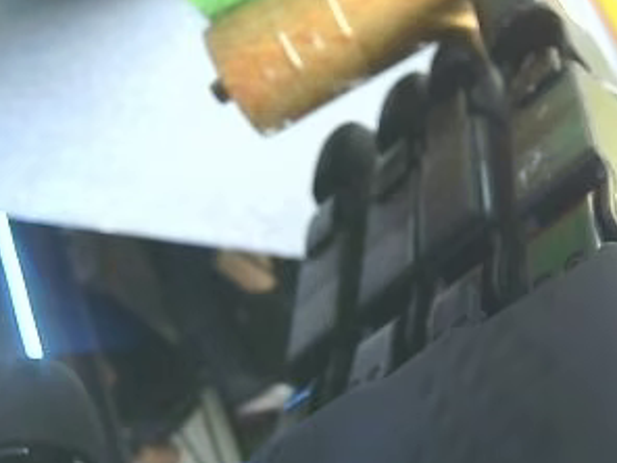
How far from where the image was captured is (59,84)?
24.7 centimetres

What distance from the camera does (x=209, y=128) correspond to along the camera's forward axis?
30.4 cm

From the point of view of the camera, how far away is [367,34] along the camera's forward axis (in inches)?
5.84

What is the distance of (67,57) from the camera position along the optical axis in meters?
0.237

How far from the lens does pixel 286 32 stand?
14.8 cm

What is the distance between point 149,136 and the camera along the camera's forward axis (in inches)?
11.48

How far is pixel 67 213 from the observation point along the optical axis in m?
0.318

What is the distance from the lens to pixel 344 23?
0.147 metres

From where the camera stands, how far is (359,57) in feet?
0.494
